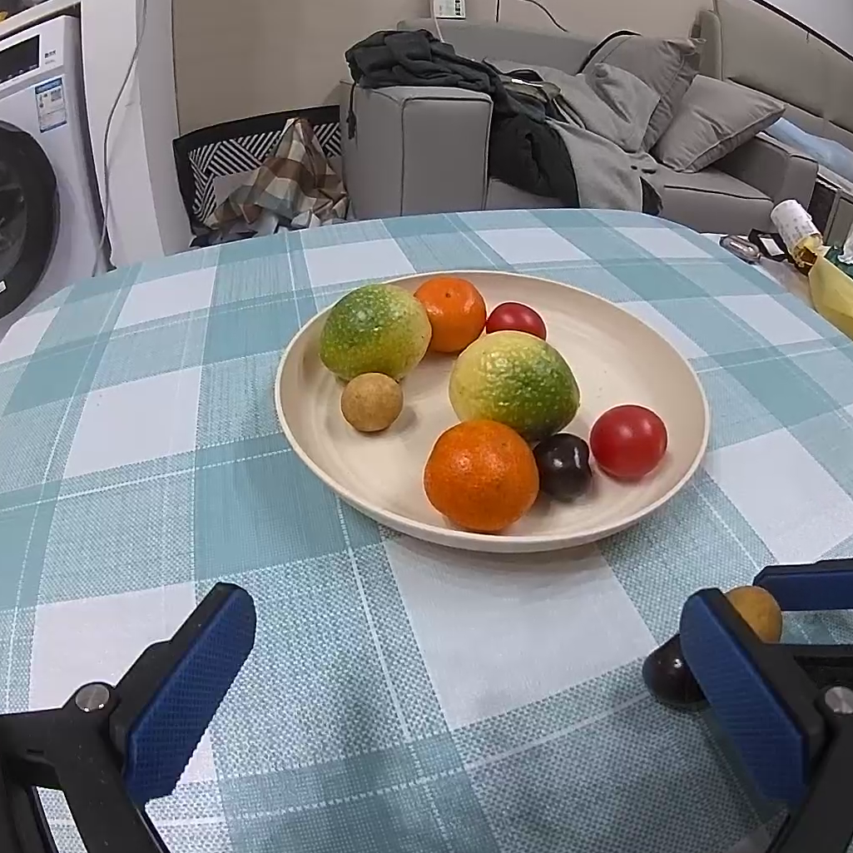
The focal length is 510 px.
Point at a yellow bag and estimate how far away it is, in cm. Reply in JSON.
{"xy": [844, 303], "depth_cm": 51.7}
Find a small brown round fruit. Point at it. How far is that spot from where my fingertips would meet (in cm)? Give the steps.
Where the fingertips would meet: at (465, 573), depth ≈ 13.1 cm
Small brown round fruit: at (372, 397), depth ≈ 21.1 cm
Forward = object depth − fingertip depth = 21.1 − 13.1 = 8.0 cm
Right of the fingertips ≈ -3.9 cm
Down from the fingertips ≈ -5.3 cm
Total distance = √(forward² + right² + down²) = √(8.0² + (-3.9)² + (-5.3)²) = 10.4 cm
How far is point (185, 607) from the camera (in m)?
0.158
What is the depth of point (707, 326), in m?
0.333
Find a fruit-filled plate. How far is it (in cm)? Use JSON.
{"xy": [617, 355], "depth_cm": 27.6}
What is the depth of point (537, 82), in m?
1.059
